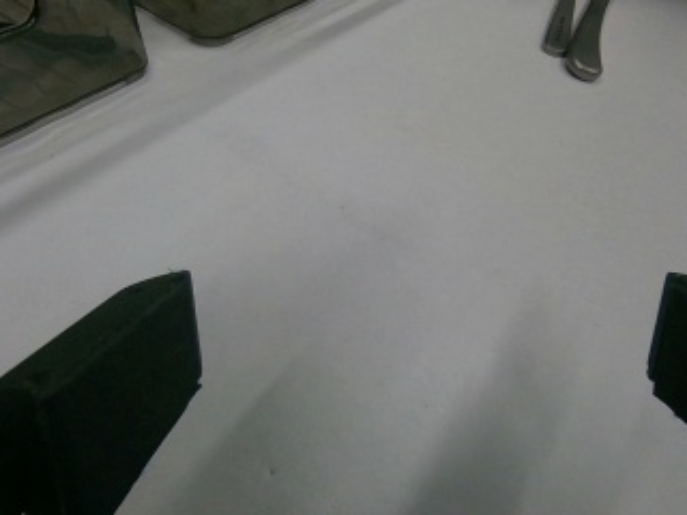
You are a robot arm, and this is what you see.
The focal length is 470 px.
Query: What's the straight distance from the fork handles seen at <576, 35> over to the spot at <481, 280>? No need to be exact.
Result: 18 centimeters
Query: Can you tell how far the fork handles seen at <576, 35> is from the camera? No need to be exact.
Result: 24 centimeters
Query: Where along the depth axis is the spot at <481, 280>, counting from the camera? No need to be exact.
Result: 14 centimeters
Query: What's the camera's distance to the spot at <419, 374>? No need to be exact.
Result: 12 centimeters
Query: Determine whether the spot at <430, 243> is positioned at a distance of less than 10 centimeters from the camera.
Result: no
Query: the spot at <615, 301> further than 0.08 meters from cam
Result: yes
